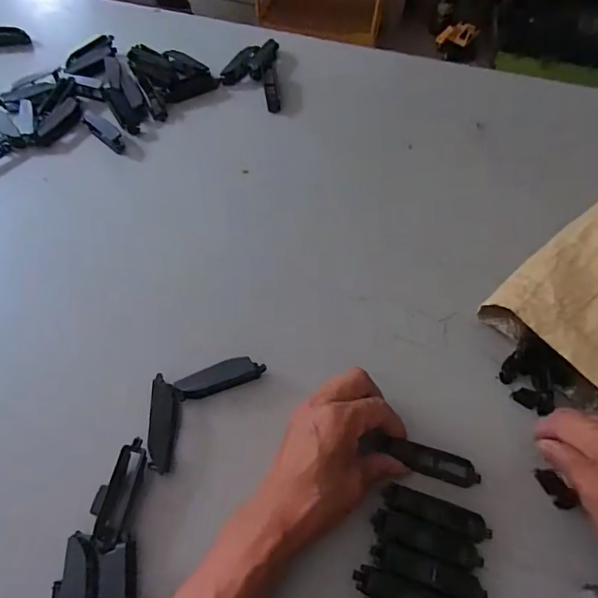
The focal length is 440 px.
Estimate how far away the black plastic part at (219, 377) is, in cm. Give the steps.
Endpoints: (181, 394), (265, 365)
Physical size ≈ 7.4 cm
Size in the image = sqrt((265 - 181)^2 + (394 - 365)^2) = 89 px
Depth = focal length * physical size / size in the image = 440 * 7.4 / 89 = 36.6 cm
